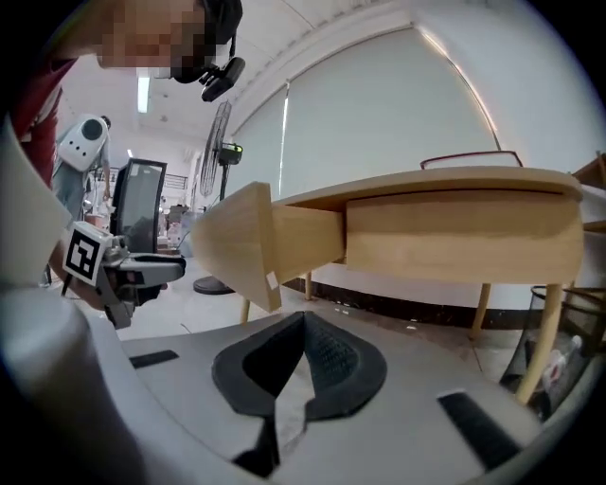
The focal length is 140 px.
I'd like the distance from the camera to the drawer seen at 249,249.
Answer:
13.0 centimetres.
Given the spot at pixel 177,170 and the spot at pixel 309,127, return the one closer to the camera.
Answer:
The spot at pixel 309,127.
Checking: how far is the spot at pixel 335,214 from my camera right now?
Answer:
22.8 centimetres.
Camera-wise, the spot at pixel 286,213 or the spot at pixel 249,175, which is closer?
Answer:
The spot at pixel 286,213.
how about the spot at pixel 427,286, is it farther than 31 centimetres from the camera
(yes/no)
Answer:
Yes.
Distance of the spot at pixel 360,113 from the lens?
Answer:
83.1 centimetres.
